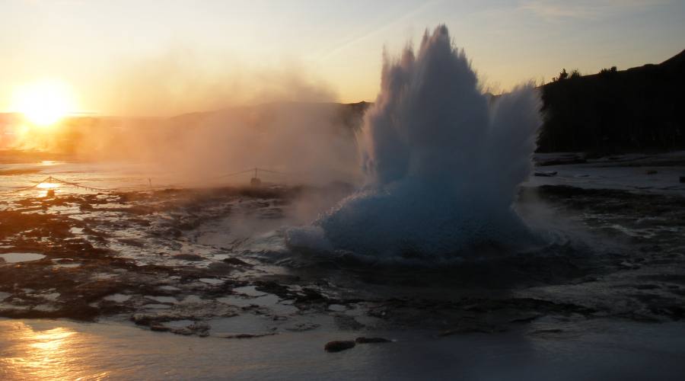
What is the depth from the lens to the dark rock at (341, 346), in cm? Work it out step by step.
Edges: (324, 347), (355, 344)
True size parallel to the image plane ≈ 23.1 cm
Size in the image = sqrt((355 - 324)^2 + (347 - 344)^2) = 31 px
Focal length ≈ 570 px
Distance from the camera = focal length * true size / size in the image = 570 * 23.1 / 31 = 424.7 cm
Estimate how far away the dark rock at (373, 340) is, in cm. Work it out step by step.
Edges: (354, 340), (392, 340)
True size parallel to the image plane ≈ 28.0 cm
Size in the image = 392 - 354 = 38 px
Distance from the camera = focal length * true size / size in the image = 570 * 28.0 / 38 = 420.0 cm
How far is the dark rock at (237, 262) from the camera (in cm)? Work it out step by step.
Edges: (222, 260), (253, 265)
True size parallel to the image plane ≈ 40.1 cm
Size in the image = sqrt((253 - 222)^2 + (265 - 260)^2) = 31 px
Distance from the camera = focal length * true size / size in the image = 570 * 40.1 / 31 = 737.3 cm
